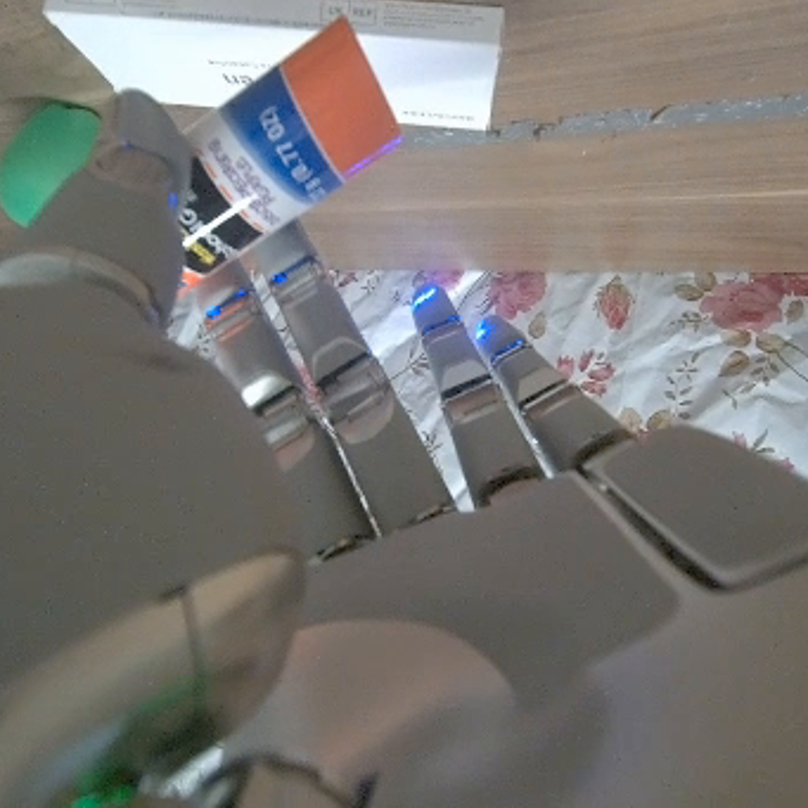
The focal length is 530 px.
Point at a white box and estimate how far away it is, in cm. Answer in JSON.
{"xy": [178, 41], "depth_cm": 22.4}
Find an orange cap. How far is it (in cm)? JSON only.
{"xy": [325, 72], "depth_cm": 10.5}
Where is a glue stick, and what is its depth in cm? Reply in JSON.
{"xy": [299, 131], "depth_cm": 10.8}
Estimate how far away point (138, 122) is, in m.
0.10
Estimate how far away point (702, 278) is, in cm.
48.4
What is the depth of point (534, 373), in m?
0.13
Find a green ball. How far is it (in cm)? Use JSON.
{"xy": [48, 152], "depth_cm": 30.0}
